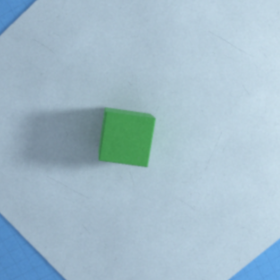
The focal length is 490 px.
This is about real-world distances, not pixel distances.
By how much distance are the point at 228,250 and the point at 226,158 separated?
91 millimetres

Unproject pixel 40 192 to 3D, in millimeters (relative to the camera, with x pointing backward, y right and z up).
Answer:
(-450, -93, -50)

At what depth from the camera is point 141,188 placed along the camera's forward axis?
0.458m

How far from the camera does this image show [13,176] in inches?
17.52

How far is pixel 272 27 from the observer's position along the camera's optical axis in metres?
0.446

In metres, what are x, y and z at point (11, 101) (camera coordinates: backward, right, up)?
(-0.434, -0.117, 0.035)

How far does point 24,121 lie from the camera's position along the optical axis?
0.438m

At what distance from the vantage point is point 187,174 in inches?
18.10

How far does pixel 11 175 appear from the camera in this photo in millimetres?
444

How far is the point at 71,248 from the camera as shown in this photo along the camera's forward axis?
46.1 cm

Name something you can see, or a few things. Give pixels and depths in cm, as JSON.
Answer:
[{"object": "cube", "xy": [126, 137], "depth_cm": 40.6}]

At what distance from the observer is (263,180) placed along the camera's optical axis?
18.40 inches
